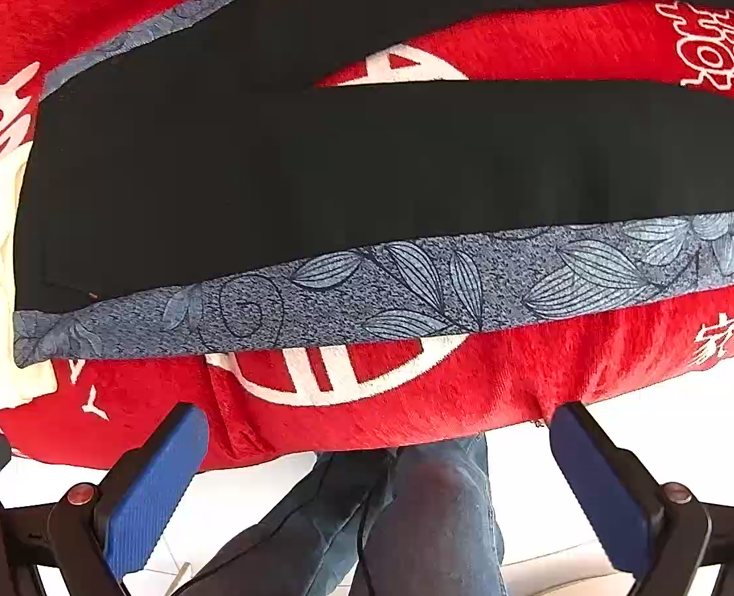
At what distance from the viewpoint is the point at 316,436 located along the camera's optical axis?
0.32 meters

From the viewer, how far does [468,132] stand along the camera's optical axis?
238 millimetres

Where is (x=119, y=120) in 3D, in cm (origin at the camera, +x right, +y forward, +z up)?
(-23.2, 30.2, 16.3)

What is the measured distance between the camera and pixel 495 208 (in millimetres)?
239

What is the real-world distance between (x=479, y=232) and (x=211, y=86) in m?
0.24

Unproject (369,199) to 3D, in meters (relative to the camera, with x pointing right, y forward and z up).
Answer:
(0.002, 0.253, 0.062)

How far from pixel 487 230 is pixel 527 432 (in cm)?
63.4

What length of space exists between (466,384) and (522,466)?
60.3 centimetres

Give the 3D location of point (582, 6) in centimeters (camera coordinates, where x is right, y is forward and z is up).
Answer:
(17.8, 23.9, 24.2)

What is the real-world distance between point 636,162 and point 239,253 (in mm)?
279

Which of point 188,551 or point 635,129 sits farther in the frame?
point 188,551

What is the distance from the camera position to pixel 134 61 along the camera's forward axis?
324mm

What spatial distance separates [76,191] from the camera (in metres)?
0.30

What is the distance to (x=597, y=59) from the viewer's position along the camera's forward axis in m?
0.24

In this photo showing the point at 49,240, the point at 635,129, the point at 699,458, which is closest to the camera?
the point at 635,129

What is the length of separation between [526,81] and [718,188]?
163 mm

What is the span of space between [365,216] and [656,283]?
0.655 feet

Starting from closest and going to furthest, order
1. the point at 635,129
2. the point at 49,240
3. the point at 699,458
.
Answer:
1. the point at 635,129
2. the point at 49,240
3. the point at 699,458

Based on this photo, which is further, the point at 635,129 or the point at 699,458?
the point at 699,458

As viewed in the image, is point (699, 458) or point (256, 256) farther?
point (699, 458)

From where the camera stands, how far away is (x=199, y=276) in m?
0.28

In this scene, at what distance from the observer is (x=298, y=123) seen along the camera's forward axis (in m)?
0.26

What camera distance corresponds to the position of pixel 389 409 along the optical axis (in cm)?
29.0
